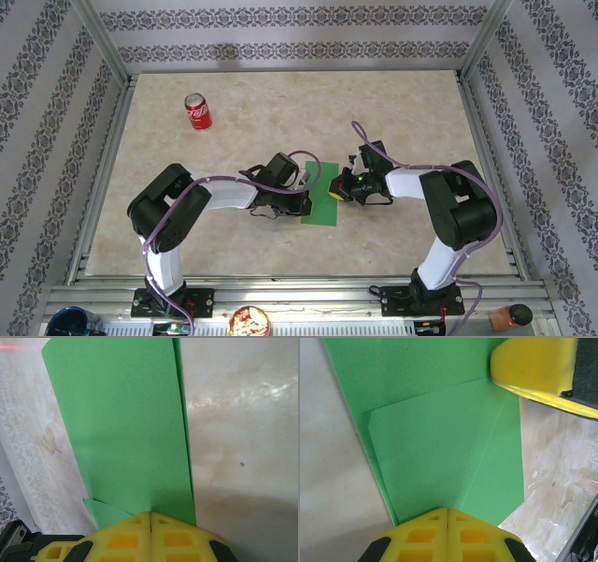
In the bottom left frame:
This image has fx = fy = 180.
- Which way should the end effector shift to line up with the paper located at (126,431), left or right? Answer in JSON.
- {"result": "left"}
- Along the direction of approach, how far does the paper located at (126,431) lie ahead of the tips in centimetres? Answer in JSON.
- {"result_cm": 1.1}
